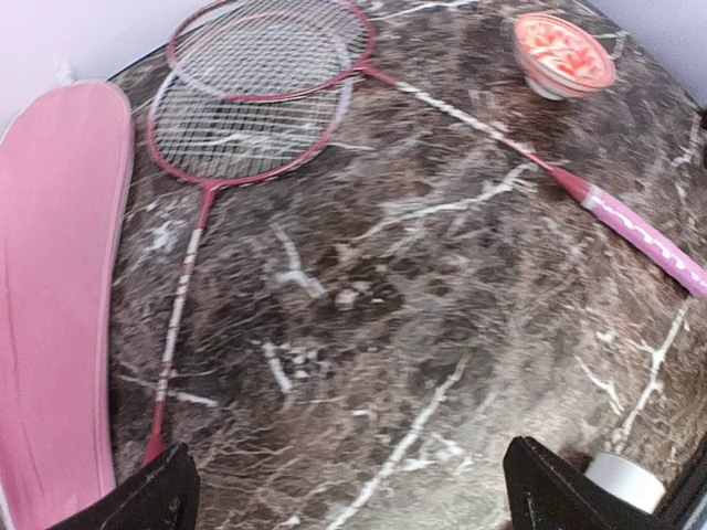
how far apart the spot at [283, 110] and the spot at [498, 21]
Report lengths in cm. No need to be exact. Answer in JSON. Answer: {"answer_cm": 31}
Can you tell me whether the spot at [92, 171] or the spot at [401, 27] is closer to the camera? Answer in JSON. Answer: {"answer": "spot at [92, 171]"}
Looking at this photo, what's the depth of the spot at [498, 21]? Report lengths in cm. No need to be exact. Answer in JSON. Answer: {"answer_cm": 39}
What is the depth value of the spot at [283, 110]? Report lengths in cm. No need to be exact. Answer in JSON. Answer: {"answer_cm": 33}
